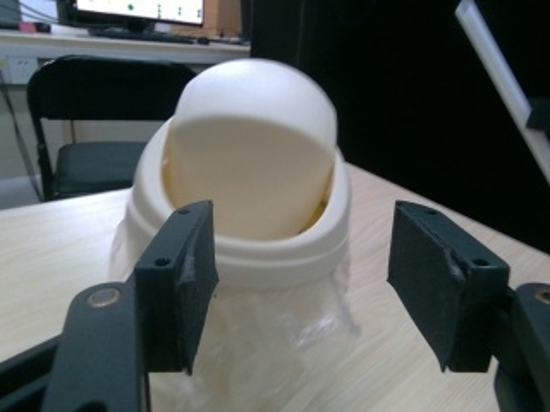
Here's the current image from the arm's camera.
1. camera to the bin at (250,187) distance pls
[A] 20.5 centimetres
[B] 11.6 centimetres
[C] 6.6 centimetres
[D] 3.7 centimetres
A
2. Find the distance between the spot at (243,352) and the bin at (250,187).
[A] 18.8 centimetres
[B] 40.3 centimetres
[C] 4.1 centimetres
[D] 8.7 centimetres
D
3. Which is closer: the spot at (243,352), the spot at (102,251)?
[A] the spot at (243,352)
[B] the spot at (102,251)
A
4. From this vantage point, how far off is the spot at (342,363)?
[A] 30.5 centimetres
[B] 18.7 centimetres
A
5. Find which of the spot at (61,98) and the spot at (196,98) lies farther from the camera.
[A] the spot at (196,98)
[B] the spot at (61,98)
B
